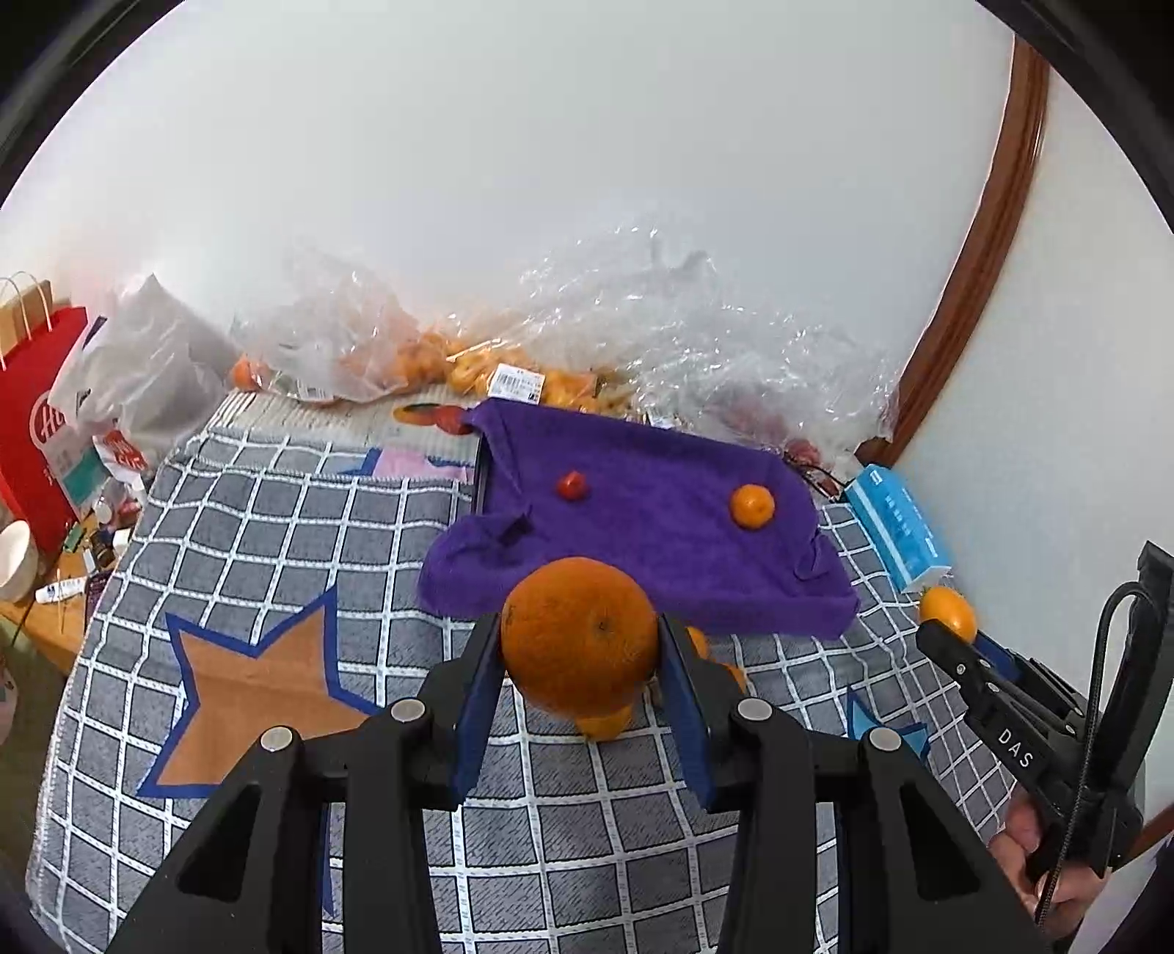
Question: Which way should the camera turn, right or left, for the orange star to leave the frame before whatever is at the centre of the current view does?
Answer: right

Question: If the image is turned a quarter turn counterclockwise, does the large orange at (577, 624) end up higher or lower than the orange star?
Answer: higher

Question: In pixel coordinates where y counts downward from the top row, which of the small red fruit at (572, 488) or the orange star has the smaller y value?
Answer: the small red fruit

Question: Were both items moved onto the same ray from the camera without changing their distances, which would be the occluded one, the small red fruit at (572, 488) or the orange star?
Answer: the small red fruit

